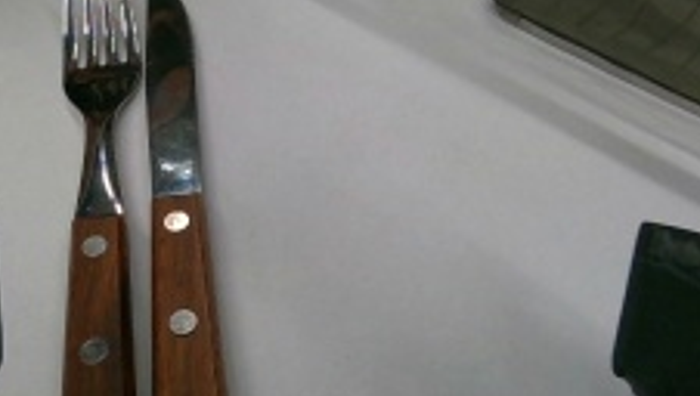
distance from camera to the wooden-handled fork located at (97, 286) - 5.5 inches.
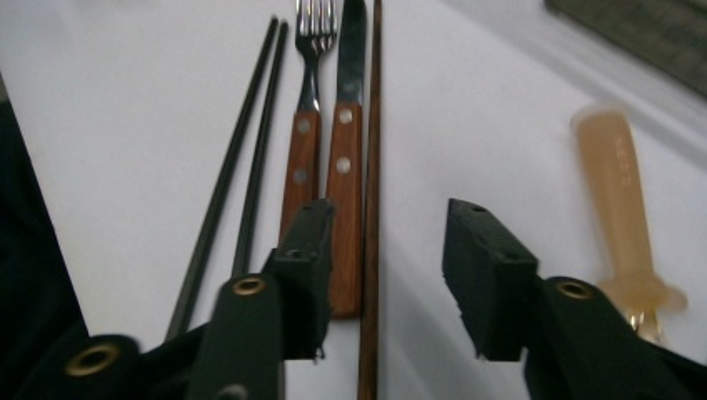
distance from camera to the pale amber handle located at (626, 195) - 5.1 inches.
